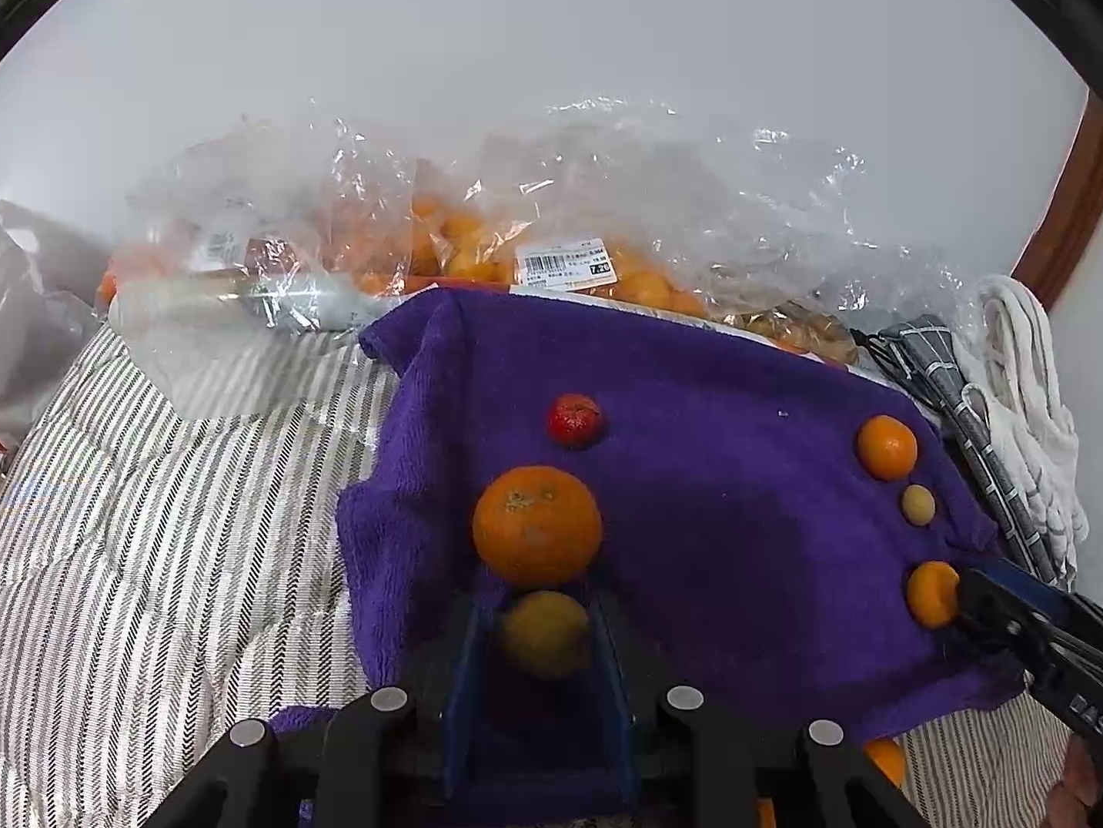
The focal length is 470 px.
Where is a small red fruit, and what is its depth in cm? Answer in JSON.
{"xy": [576, 420], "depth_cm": 19.1}
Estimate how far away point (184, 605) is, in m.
0.128
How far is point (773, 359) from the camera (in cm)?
24.3
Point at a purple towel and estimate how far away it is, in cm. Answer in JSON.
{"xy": [736, 540], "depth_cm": 18.8}
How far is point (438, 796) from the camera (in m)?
0.065
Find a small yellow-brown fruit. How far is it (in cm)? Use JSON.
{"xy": [545, 632], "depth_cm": 12.2}
